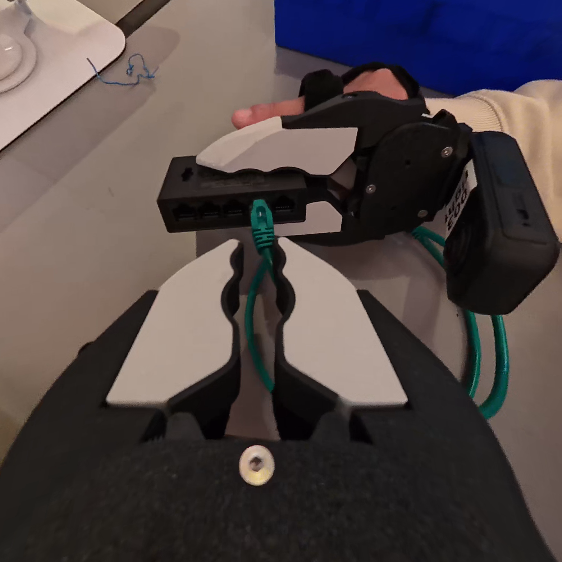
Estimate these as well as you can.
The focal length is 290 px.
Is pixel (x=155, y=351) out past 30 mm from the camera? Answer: yes
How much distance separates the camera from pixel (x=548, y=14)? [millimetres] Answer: 214
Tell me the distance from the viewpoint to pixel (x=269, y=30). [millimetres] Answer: 301
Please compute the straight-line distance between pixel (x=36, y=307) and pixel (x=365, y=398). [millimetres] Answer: 258
